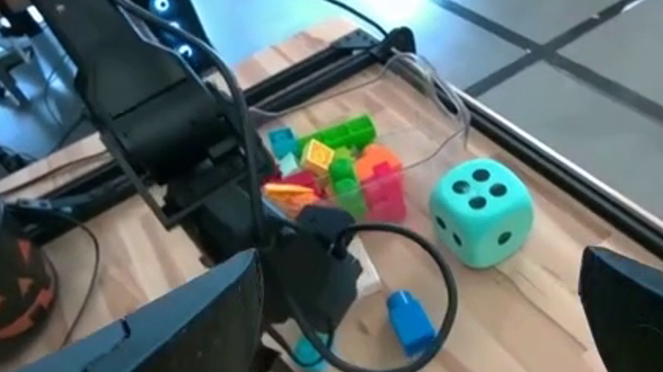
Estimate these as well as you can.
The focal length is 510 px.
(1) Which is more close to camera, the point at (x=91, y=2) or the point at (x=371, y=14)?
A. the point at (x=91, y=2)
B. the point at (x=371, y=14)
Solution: A
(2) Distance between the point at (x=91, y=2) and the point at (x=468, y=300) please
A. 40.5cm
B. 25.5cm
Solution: A
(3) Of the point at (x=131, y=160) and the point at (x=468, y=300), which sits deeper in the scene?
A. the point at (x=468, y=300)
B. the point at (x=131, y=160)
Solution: A
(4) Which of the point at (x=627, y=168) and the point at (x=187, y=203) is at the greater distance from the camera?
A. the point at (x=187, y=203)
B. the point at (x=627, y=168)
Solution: B
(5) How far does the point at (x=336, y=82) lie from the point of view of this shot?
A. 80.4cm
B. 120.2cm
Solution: A
